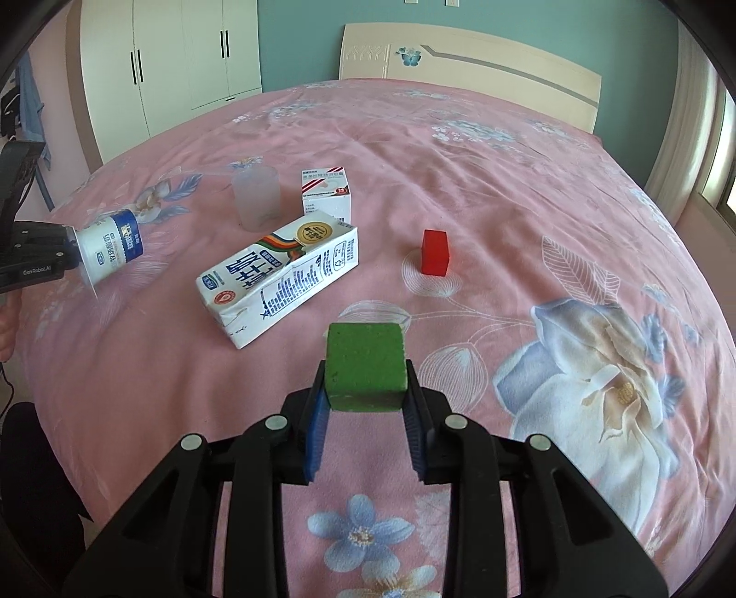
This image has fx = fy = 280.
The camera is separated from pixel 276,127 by 0.523 meters.
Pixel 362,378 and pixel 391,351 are 0.015 meters apart.
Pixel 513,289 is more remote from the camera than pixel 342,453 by 0.082 meters.
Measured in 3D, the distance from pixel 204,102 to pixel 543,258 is 2.439 meters.
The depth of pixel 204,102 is 1.517 meters.
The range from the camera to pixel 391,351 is 0.105 meters.
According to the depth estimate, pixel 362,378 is 0.098 meters from the camera.
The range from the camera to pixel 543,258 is 0.232 meters.
